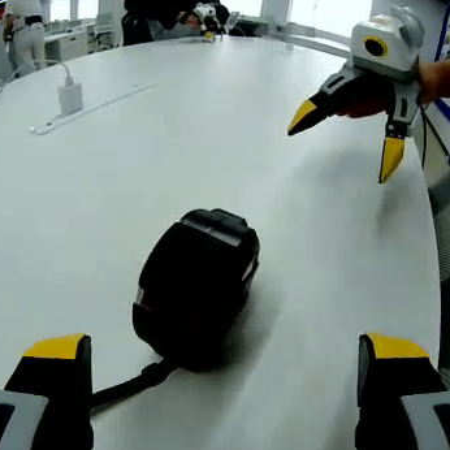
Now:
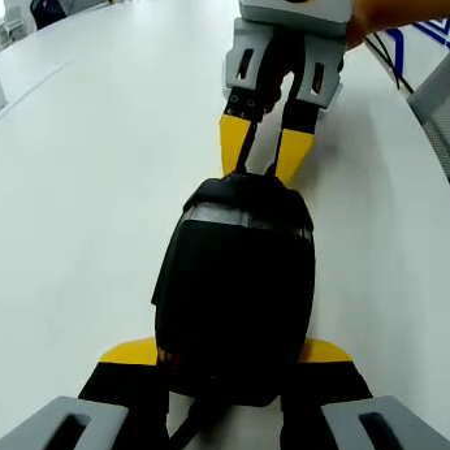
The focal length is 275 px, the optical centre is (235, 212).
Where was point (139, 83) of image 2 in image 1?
[201, 125]
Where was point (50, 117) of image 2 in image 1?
[121, 131]
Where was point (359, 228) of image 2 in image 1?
[339, 280]
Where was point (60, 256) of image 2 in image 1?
[101, 235]
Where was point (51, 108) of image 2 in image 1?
[124, 124]
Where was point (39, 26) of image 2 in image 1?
[126, 42]
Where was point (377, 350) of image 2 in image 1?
[319, 377]
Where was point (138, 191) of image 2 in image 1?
[175, 208]
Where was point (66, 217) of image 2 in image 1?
[115, 210]
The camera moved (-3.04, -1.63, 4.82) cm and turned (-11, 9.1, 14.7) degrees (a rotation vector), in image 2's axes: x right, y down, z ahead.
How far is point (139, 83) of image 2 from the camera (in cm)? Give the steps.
Same point in image 1: (201, 125)
Lens distortion: too large to triangulate
Depth ≈ 30.8 cm
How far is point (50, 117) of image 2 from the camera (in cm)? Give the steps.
Same point in image 1: (121, 131)
Lens distortion: too large to triangulate
Depth ≈ 26.4 cm
